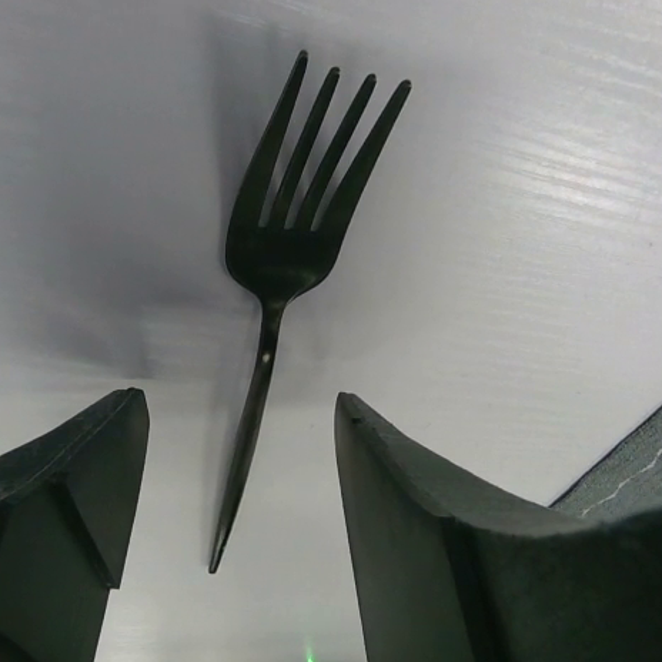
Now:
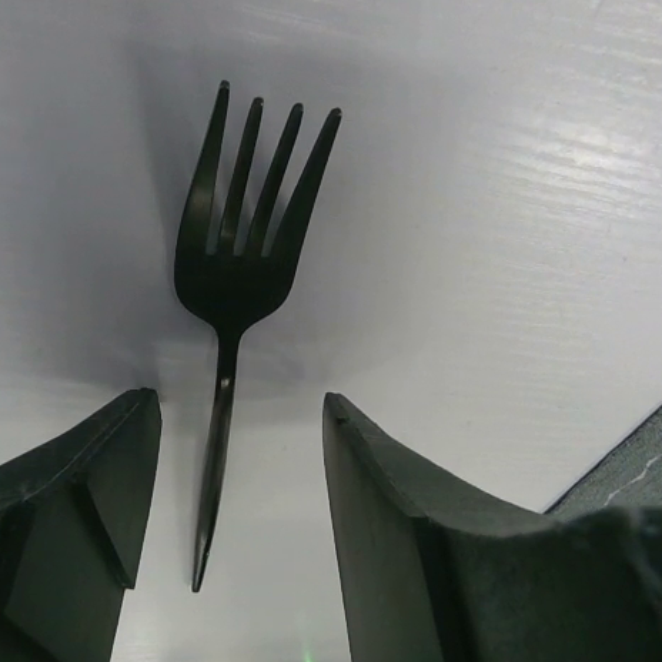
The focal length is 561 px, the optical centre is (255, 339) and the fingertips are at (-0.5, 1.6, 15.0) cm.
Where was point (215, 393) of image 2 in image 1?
[255, 368]
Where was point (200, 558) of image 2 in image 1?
[219, 542]
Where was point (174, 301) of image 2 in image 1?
[223, 272]
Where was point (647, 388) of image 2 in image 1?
out of view
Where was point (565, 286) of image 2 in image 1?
[573, 280]
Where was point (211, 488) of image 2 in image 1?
[239, 470]
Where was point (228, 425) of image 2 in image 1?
[264, 402]
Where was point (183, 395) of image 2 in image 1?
[219, 371]
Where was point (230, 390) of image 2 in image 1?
[270, 364]
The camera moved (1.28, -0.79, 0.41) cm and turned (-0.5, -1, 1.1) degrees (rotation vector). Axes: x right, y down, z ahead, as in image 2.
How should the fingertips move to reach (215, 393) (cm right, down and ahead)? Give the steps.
In image 1: (255, 368)
Lens distortion: small
Corrected for the turn = (255, 368) rotated by (0.5, 1, -1.1) degrees = (265, 363)
Disparity in x = 265 - 215 = 50 px
Pixels from centre = 265 - 255 = 10 px
Depth = (focal length * move right - pixels from centre * move ahead) / disparity = (561 * 1.28 - 10 * 0.41) / 50 = (718.08 - 4.1) / 50 = 713.98 / 50 = 14.3 cm
Right of the camera = (x - centre x) * depth / focal length = (215 - 255) * 14.3 / 561 = -1.0 cm
Down from the camera = (y - centre y) * depth / focal length = (393 - 339) * 14.3 / 561 = 1.4 cm
Offset = (right, down, depth) - fingertips = (-1.0, 1.4, 14.3) - (-0.5, 1.6, 15.0) = (-0.5, -0.2, -0.7) cm
Between the fingers? yes
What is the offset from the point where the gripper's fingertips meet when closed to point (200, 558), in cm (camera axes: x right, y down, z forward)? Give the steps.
In image 1: (219, 542)
Lens distortion: small
Corrected for the turn = (219, 542) rotated by (0.5, 1, -1.1) degrees = (233, 537)
Disparity in x = 233 - 200 = 33 px
Pixels from centre = 233 - 255 = -22 px
Depth = (focal length * move right - pixels from centre * move ahead) / disparity = (561 * 1.28 - (-22) * 0.41) / 33 = (718.08 - (-9.02)) / 33 = 727.1 / 33 = 22.0 cm
Right of the camera = (x - centre x) * depth / focal length = (200 - 255) * 22.0 / 561 = -2.2 cm
Down from the camera = (y - centre y) * depth / focal length = (558 - 339) * 22.0 / 561 = 8.6 cm
Offset = (right, down, depth) - fingertips = (-2.2, 8.6, 22.0) - (-0.5, 1.6, 15.0) = (-1.7, 7.0, 7.0) cm
Between the fingers? no
